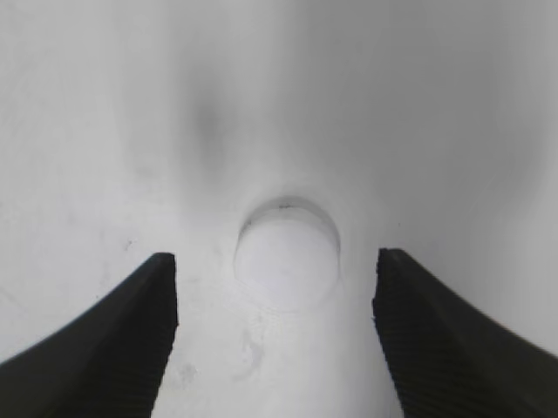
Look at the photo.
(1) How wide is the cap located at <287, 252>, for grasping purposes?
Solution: about 3.8 centimeters
